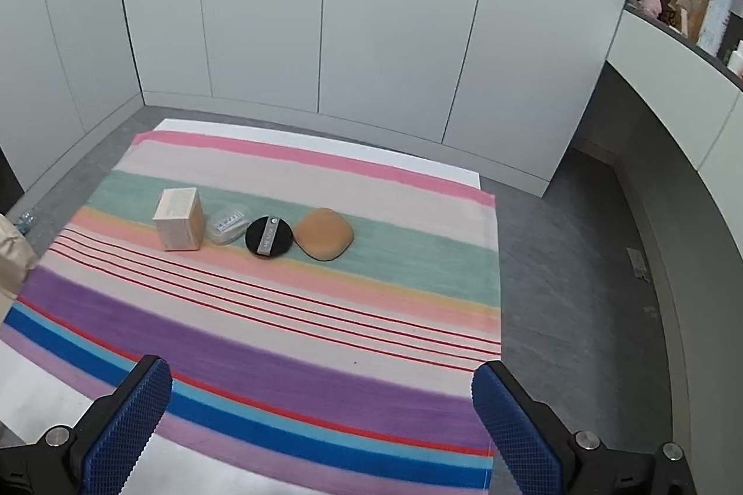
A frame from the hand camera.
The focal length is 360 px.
**Question:** Could a hand that only just wraps around the black round compact located at (270,238) manage to wrap around the striped cloth located at (329,378)?
**Answer:** No

**Question:** Which word should not go in the gap of 'in real life, the striped cloth located at (329,378) is ___ than the black round compact located at (270,238)', smaller or bigger?
**Answer:** Smaller

